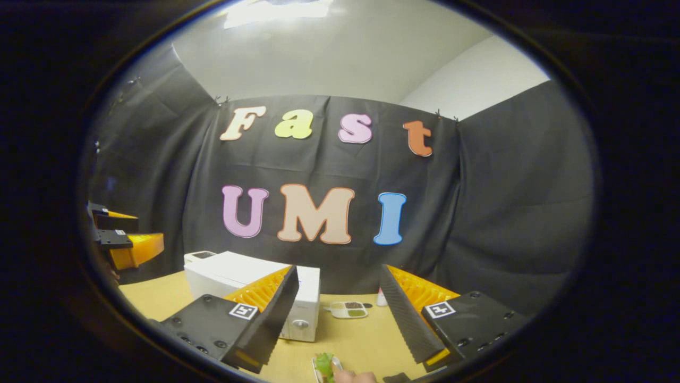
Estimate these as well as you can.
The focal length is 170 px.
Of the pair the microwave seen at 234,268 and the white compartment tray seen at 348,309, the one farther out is the white compartment tray.
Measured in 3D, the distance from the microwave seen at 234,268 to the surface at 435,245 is 39.7 in.
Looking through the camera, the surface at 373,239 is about 33.6 in away.
